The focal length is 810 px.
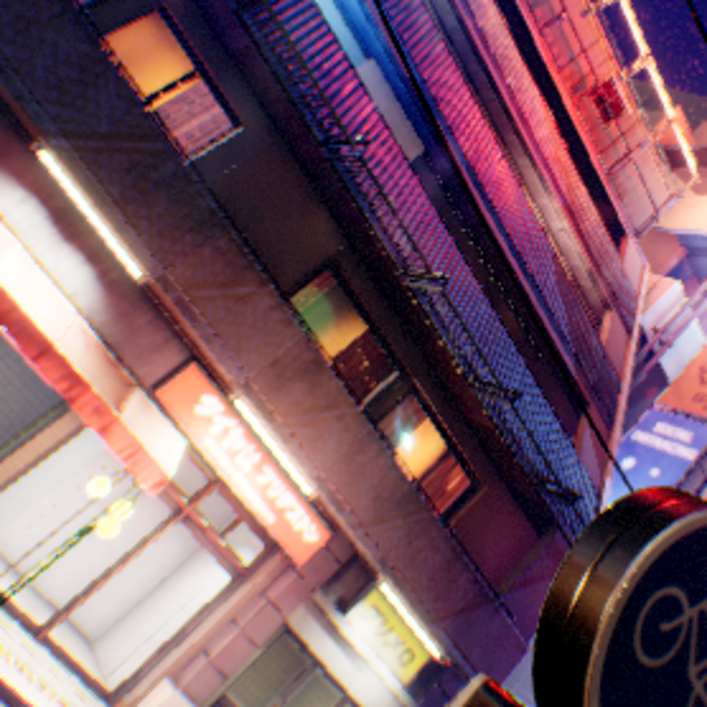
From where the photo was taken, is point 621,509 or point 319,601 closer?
point 621,509

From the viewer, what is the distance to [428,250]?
14.5 metres

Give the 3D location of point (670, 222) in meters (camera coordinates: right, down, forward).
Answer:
(11.41, -4.68, 27.51)

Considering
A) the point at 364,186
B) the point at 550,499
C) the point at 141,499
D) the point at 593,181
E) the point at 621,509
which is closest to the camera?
the point at 621,509

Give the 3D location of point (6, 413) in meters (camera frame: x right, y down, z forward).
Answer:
(-6.73, 1.00, 18.81)

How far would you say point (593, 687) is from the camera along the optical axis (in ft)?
4.74

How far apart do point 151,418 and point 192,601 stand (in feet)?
15.4

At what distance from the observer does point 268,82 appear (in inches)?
503

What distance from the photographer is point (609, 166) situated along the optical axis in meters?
24.3

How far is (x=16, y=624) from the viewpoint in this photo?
13.8 meters

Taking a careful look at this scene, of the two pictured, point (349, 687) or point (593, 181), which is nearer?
point (349, 687)

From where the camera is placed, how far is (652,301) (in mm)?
24595

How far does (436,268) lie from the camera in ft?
47.8

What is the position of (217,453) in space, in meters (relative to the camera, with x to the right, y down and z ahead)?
(-1.99, 1.48, 14.08)

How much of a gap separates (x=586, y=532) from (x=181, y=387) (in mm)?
12409

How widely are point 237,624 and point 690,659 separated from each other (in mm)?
13998

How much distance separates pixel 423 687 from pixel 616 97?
17.5 meters

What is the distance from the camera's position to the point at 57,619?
14.2m

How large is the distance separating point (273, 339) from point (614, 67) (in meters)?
16.6

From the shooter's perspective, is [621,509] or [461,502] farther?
[461,502]

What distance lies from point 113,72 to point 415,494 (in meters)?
8.19

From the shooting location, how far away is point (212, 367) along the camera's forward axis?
45.0ft

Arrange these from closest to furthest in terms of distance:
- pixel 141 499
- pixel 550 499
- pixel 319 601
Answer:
1. pixel 319 601
2. pixel 550 499
3. pixel 141 499
